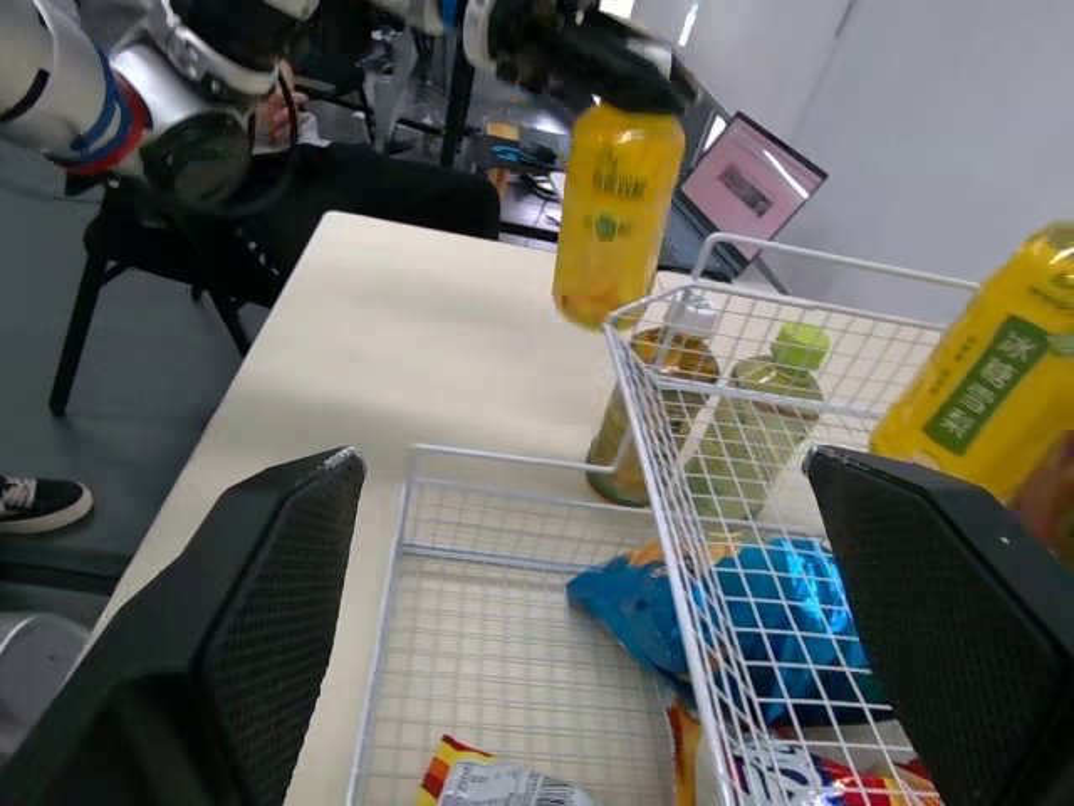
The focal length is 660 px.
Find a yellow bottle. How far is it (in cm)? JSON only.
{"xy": [625, 151], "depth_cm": 32.0}
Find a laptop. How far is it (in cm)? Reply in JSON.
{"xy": [747, 185], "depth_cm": 117.7}
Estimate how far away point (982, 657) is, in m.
0.065
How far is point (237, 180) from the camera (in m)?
0.411
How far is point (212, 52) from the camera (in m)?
0.356
